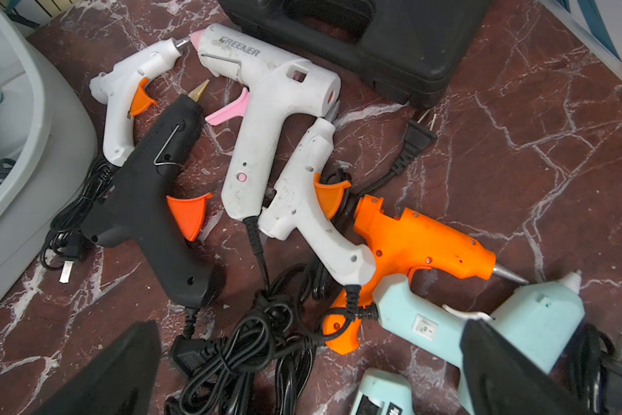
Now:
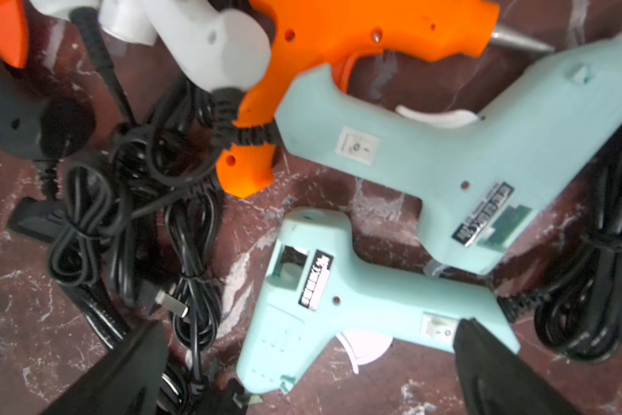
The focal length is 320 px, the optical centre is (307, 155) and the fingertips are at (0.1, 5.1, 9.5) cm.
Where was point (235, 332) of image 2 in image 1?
out of view
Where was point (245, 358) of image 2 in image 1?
out of view
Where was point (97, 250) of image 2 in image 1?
[226, 386]
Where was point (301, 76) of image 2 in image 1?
[392, 281]
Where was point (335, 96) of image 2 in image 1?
[411, 295]
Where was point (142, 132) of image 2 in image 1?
[283, 299]
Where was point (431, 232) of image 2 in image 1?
[470, 397]
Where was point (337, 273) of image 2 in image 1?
out of view
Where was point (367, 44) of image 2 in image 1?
[422, 264]
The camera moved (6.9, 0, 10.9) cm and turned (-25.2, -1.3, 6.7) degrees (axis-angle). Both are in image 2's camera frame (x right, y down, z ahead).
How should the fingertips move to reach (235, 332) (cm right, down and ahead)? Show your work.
Match in image 1: out of view, so can't triangulate
Estimated depth ≈ 19.7 cm
Right of the camera ≈ -4.4 cm
Down from the camera ≈ 10.2 cm
Offset = (right, down, depth) - fingertips = (-4.4, 10.2, 19.7) - (0.1, 5.1, 9.5) = (-4.5, 5.1, 10.2) cm
Between the fingers? no
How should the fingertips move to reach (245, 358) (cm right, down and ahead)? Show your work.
Match in image 1: out of view, so can't triangulate
Estimated depth ≈ 17.0 cm
Right of the camera ≈ -3.3 cm
Down from the camera ≈ 10.1 cm
Offset = (right, down, depth) - fingertips = (-3.3, 10.1, 17.0) - (0.1, 5.1, 9.5) = (-3.4, 5.0, 7.5) cm
Between the fingers? no
